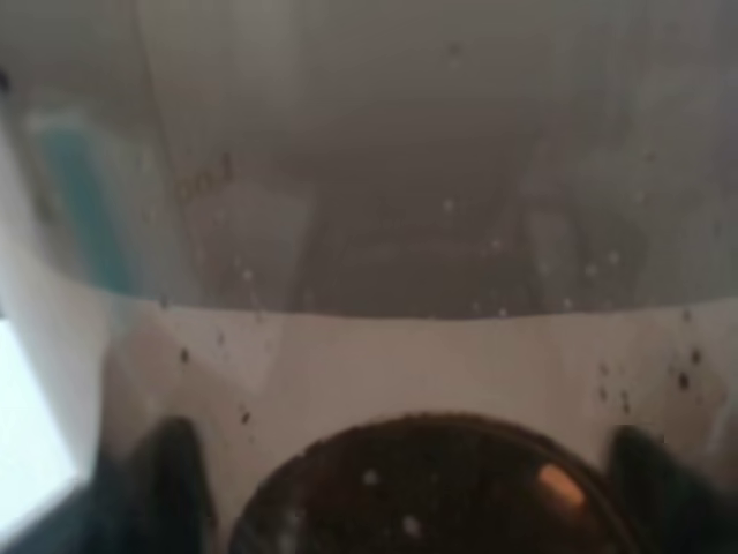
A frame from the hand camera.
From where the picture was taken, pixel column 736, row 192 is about 303 millimeters away.
